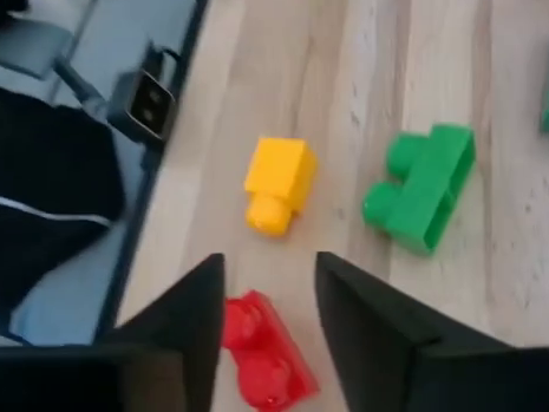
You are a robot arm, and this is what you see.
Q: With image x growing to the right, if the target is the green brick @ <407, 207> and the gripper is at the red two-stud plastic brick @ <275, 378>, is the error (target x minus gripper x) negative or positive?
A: positive
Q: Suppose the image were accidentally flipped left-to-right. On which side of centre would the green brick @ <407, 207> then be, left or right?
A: left
